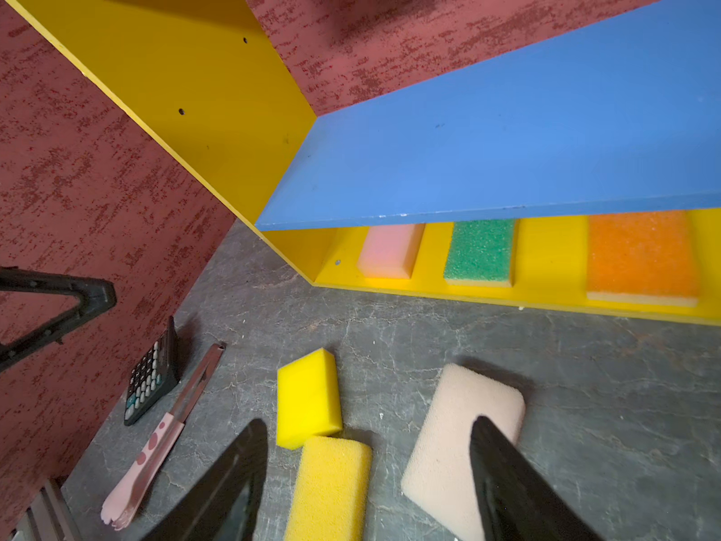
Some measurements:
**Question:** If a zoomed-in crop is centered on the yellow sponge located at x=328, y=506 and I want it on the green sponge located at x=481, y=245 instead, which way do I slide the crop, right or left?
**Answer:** Right

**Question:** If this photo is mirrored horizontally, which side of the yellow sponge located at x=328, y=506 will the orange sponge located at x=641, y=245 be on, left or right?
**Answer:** Left

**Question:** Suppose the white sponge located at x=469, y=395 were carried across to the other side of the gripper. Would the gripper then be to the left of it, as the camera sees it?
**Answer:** No

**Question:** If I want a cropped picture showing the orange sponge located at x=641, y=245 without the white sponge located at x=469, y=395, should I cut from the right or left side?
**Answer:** Left

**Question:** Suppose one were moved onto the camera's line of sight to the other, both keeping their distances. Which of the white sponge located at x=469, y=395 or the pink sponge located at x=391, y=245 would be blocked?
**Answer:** The pink sponge

